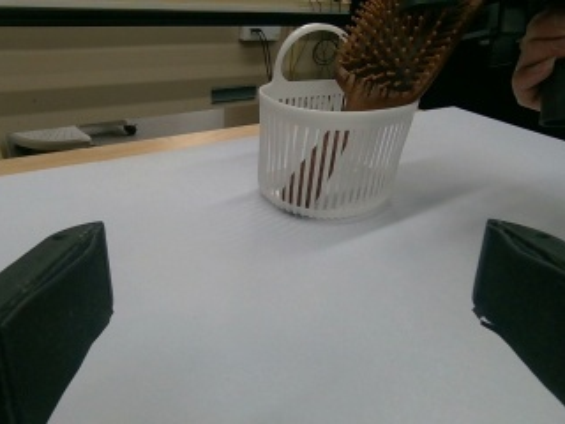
The photo places the surface at column 366, row 165 at a depth of 299 mm.
The photo places the surface at column 368, row 336 at a depth of 218 mm.
The photo places the surface at column 292, row 393 at a depth of 182 mm.
The photo places the surface at column 475, row 30 at a depth of 318 mm.
